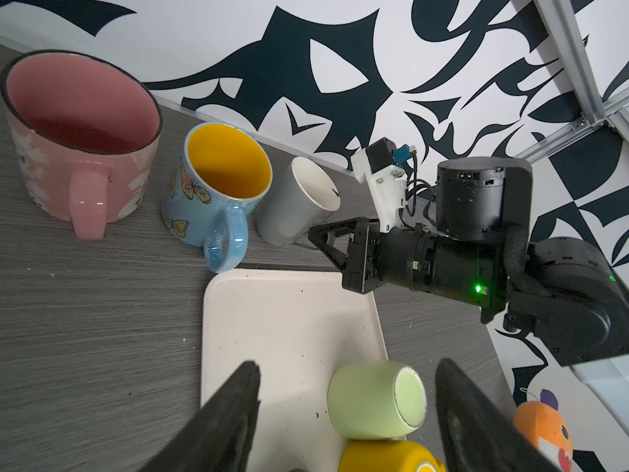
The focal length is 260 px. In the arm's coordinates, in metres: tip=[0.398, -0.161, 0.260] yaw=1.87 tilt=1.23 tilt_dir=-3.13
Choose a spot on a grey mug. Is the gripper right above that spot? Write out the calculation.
Grey mug: pixel (296, 202)
Where the gripper would land: (178, 418)
Offset right in the image: about 0.036 m
Offset up in the image: about 0.195 m
Image right, in the arm's axes = (cos(yaw), sin(yaw)) = (cos(1.87), sin(1.87)) = (-0.295, 0.956)
Image up, in the arm's axes = (-sin(yaw), cos(yaw)) = (-0.956, -0.295)
Move = offset right * image right + offset up * image up = 0.036 * (-0.295, 0.956) + 0.195 * (-0.956, -0.295) = (-0.197, -0.023) m
Target = tip + move = (0.398, -0.161) + (-0.197, -0.023) = (0.201, -0.184) m
Length of the move = sqrt((-0.197)^2 + (-0.023)^2) = 0.198 m
Lined up (within 0.02 m)? 0.198 >= 0.02, so no
